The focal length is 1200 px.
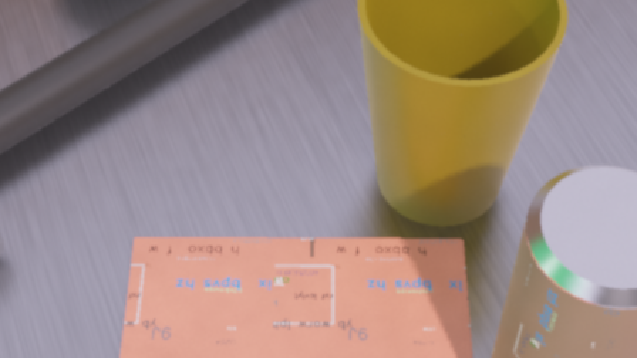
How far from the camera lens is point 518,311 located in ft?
1.292

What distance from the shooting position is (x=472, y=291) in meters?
0.510

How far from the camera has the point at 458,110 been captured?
0.448 meters

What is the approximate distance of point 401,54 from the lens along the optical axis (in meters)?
0.517

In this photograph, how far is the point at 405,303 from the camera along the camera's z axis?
0.495 meters

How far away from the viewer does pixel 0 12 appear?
23.85 inches

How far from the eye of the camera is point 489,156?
0.484 m

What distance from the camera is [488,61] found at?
52.0 centimetres
